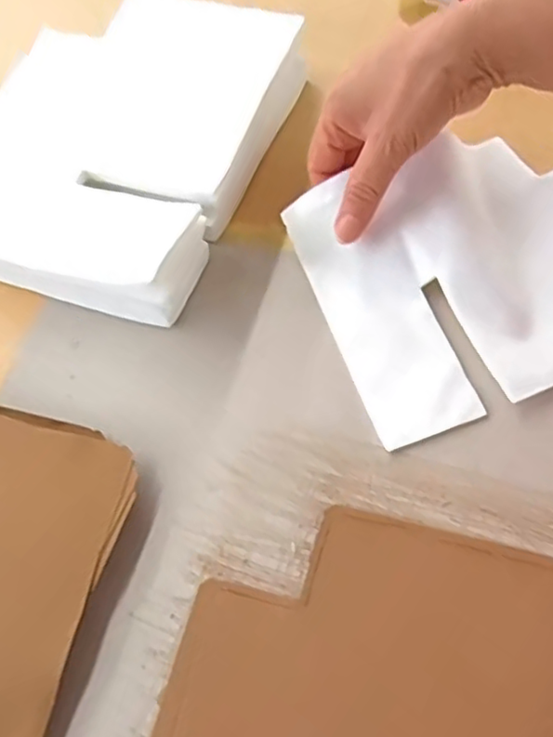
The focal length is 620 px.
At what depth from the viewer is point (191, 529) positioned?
34.0 cm

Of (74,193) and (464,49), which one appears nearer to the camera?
(464,49)

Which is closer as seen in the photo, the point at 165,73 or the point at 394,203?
the point at 394,203

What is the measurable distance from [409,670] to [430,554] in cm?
5.9

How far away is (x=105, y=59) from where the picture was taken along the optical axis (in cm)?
45.8

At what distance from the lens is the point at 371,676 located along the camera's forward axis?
0.289 metres

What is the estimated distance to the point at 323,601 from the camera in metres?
0.309

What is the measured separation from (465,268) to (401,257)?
0.129 ft

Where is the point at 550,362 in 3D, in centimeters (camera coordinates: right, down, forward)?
(15.8, -0.3, 34.7)

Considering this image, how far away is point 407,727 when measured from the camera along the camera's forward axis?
276 millimetres

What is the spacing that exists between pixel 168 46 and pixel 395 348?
0.266 meters

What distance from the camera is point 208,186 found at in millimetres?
391

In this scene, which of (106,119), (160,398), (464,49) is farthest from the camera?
(106,119)

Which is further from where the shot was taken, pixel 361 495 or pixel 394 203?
pixel 394 203

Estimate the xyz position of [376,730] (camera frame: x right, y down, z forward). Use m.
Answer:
(0.047, 0.172, 0.276)

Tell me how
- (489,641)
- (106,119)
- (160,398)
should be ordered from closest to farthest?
(489,641) < (160,398) < (106,119)

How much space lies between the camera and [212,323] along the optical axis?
1.310 feet

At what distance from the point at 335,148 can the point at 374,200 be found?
44mm

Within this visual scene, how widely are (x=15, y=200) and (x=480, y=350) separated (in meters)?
0.298

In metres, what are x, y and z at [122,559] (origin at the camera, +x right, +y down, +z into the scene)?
(-0.084, 0.105, 0.338)

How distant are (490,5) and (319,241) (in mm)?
152

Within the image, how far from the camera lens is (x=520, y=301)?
368mm

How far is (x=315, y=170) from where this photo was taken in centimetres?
39.7
